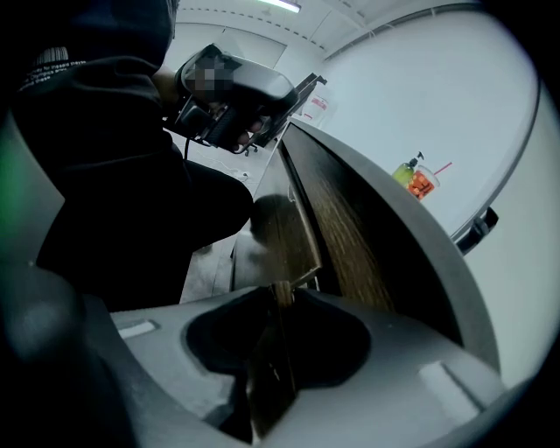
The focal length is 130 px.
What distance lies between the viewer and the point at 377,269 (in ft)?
0.207

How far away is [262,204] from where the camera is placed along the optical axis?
33.3 cm

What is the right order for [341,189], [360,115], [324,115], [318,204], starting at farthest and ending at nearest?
[324,115], [360,115], [318,204], [341,189]

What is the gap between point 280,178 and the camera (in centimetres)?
26.3

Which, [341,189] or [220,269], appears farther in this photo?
[220,269]

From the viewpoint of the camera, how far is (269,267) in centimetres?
19.2

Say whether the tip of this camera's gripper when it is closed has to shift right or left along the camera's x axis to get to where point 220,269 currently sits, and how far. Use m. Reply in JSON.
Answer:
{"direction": "left", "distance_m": 0.334}

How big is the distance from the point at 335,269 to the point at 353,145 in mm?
1113

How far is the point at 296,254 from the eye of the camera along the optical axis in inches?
6.04

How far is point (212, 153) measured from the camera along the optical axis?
142.5 cm

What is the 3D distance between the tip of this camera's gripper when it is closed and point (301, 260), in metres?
0.047

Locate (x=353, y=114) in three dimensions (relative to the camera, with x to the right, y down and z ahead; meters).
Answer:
(0.649, -0.981, 0.880)

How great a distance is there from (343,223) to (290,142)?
246 millimetres

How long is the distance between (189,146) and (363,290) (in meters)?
2.018

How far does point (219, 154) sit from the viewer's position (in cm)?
148.1

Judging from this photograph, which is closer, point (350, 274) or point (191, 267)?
point (350, 274)

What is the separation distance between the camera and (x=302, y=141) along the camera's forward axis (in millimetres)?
204

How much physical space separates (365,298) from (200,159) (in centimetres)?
169.2

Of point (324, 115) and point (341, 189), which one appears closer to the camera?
point (341, 189)

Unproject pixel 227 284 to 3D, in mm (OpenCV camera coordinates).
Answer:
(-289, 331, 641)

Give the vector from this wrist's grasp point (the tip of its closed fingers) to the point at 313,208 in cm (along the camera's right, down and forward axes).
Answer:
(4.0, -6.8, 2.6)

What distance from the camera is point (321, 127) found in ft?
4.448

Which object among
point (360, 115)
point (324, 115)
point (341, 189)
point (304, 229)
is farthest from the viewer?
point (324, 115)

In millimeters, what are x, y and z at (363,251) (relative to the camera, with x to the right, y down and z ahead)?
(52, 18, 74)

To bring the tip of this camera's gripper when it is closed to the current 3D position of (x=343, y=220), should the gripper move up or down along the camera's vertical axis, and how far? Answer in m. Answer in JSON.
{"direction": "up", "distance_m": 0.056}

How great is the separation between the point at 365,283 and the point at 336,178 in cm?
9.0

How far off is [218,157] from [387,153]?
1.663 meters
